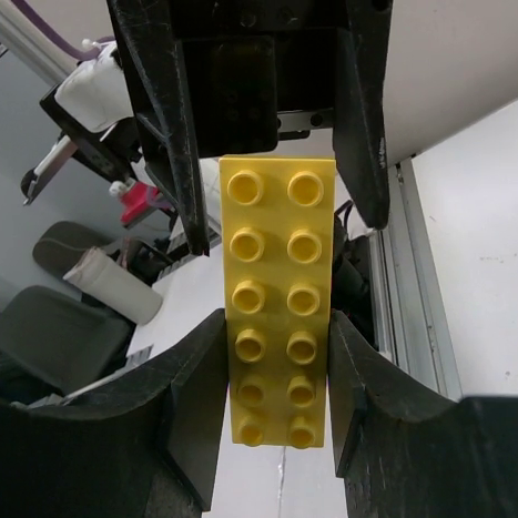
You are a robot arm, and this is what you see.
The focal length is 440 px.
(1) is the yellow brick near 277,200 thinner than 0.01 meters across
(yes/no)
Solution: no
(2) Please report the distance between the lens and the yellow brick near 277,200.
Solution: It's roughly 11.8 centimeters from the lens.
